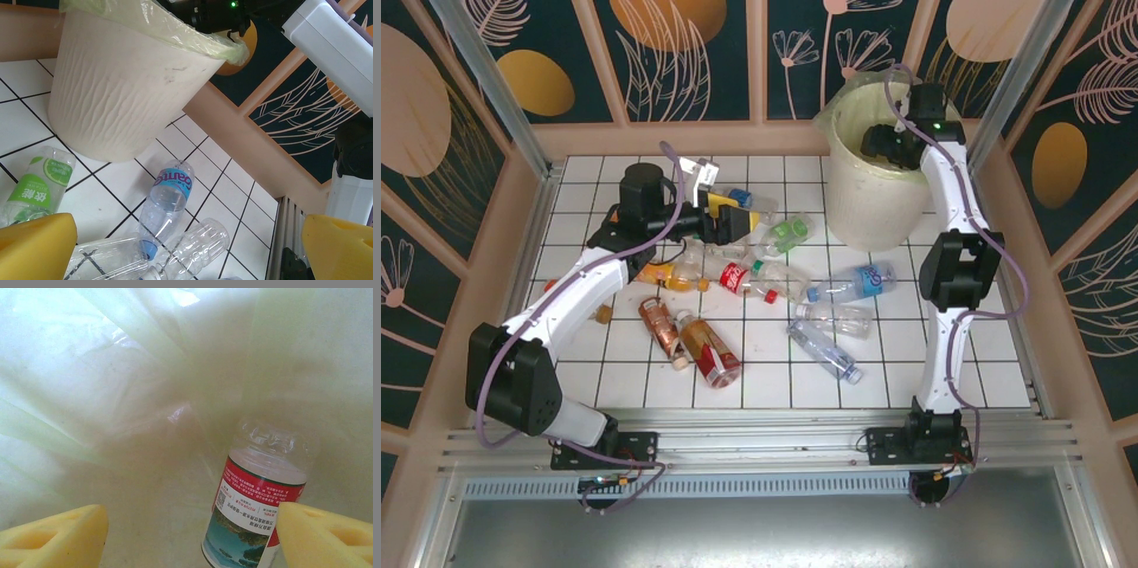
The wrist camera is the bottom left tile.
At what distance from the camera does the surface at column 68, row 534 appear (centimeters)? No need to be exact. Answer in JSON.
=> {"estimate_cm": 7}
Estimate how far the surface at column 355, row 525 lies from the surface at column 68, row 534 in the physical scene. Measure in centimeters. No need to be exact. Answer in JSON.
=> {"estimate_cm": 9}
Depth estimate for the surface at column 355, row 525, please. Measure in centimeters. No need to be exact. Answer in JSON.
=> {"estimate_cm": 7}
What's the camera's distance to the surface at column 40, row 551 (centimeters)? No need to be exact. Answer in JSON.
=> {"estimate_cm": 6}
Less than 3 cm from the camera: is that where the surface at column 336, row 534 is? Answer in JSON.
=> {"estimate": false}
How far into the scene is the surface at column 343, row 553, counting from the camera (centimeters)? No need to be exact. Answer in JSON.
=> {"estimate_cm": 6}
